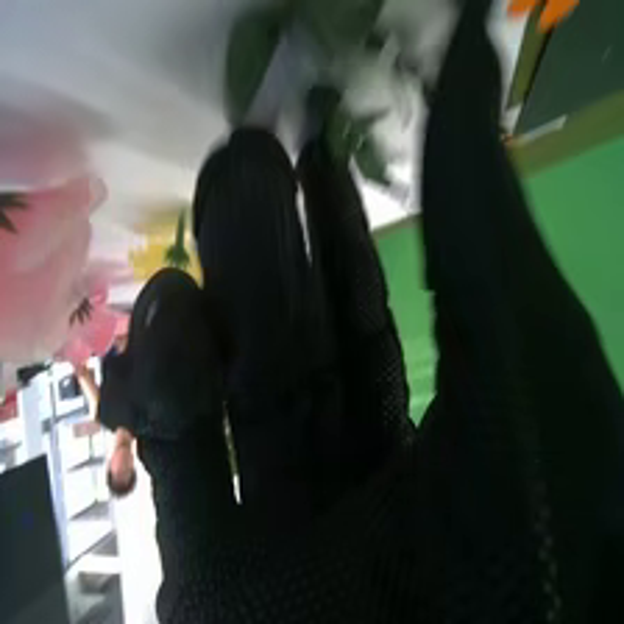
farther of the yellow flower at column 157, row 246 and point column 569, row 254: point column 569, row 254
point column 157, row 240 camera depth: 16.4 cm
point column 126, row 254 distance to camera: 18.2 cm
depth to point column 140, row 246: 17.5 cm
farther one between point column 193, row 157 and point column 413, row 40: point column 193, row 157
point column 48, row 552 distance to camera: 63.7 cm
